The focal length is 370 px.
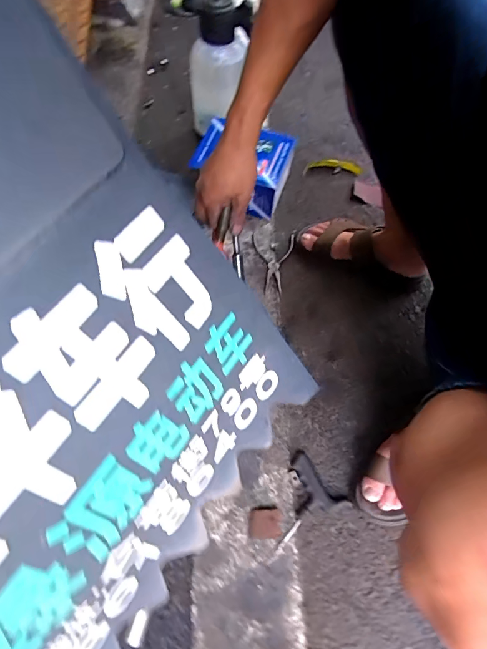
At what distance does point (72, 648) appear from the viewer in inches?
7.61

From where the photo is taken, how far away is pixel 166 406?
0.671 feet

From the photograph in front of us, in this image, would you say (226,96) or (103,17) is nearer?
(226,96)

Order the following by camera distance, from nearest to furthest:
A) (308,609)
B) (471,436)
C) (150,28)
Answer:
(471,436) < (308,609) < (150,28)

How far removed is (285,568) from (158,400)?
45.7 centimetres

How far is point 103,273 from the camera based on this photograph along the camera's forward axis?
17.2 cm

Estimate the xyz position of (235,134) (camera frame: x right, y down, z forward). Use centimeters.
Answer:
(-1.0, -23.1, 44.9)

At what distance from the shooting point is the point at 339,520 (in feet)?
1.819

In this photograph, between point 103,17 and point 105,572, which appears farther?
point 103,17

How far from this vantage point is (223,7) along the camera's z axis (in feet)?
2.166

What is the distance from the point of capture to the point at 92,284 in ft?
0.555

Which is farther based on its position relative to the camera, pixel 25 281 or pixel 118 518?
pixel 118 518

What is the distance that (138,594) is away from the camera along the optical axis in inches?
8.80

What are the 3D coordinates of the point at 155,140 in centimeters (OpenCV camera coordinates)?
(-21.2, -44.5, 89.3)

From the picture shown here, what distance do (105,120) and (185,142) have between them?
0.837 metres

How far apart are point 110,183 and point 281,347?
0.154 m

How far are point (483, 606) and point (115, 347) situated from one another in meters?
0.217

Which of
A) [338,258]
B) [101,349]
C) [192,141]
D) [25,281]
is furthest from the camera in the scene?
[192,141]

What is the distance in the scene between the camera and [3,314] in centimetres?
14.7

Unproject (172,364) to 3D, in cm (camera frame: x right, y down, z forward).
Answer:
(-3.9, 2.2, 20.1)

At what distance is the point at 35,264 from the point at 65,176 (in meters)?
0.039

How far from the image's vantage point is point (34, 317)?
15.5 centimetres

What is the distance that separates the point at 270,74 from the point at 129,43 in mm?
815
